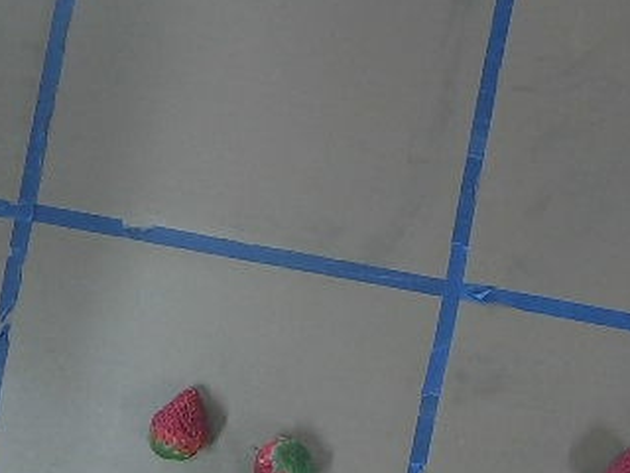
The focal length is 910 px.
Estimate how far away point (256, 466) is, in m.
0.500
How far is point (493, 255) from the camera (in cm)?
52.1
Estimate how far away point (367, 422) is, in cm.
52.1
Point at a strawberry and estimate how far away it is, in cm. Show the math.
Pixel: (178, 426)
Edge pixels: (153, 451), (203, 409)
Span in the image = √((203 − 153)² + (451 − 409)²) = 65 px
Actual span ≈ 3.5 cm
Depth = focal length × actual span / span in the image = 910 × 3.5 / 65 = 49.0 cm
